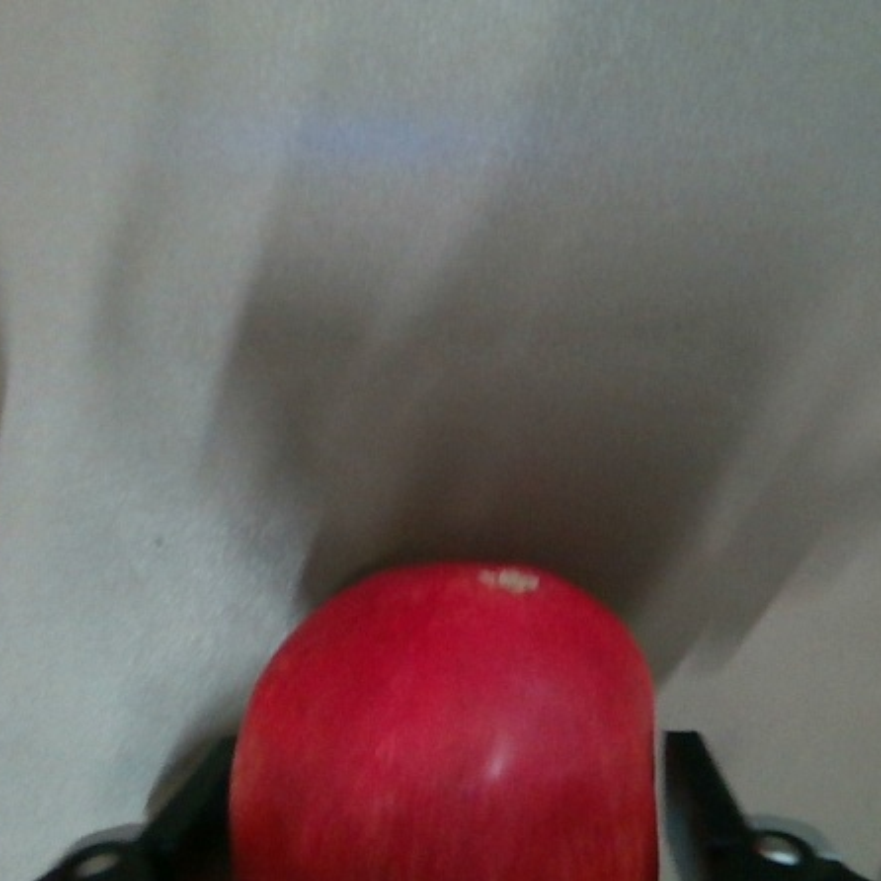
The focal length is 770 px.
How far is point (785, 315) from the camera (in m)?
0.13
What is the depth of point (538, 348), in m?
0.13
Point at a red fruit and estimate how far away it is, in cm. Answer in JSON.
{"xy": [443, 771], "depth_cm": 12.6}
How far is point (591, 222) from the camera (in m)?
0.12
